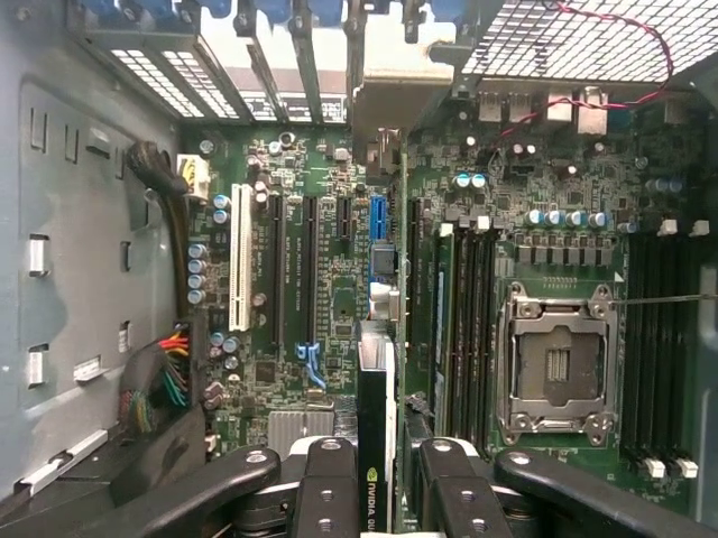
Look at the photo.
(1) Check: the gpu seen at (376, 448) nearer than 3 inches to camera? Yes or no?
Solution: no
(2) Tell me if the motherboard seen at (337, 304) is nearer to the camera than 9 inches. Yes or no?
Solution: no
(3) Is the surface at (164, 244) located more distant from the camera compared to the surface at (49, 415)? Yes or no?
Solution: yes
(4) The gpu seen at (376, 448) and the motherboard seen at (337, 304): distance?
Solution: ~6.1 inches
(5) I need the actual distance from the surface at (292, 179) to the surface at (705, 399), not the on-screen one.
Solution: ~11.5 inches
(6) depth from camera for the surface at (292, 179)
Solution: ~10.6 inches
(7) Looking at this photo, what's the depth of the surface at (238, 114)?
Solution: ~9.9 inches
